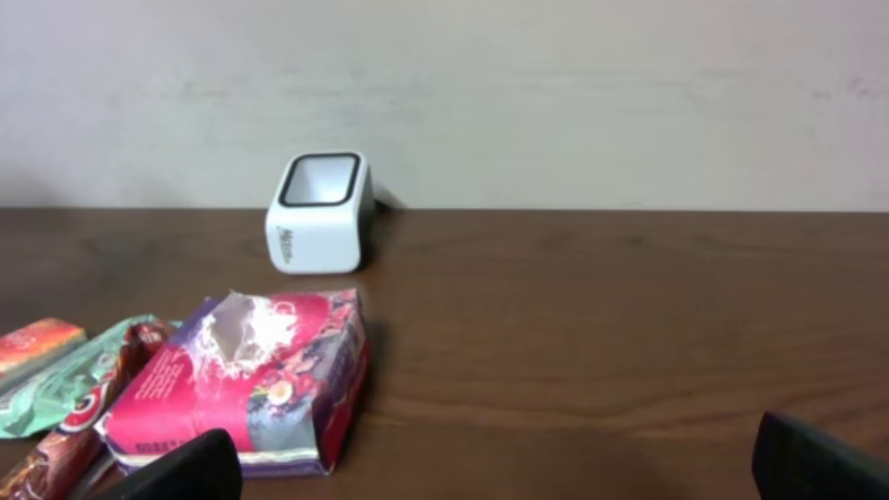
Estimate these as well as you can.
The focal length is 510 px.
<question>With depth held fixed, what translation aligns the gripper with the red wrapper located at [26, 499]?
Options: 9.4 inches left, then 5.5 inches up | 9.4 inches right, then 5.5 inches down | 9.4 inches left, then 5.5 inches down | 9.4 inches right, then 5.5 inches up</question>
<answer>9.4 inches left, then 5.5 inches down</answer>
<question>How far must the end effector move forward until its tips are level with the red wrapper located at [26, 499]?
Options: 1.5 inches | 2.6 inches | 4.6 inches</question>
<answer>4.6 inches</answer>
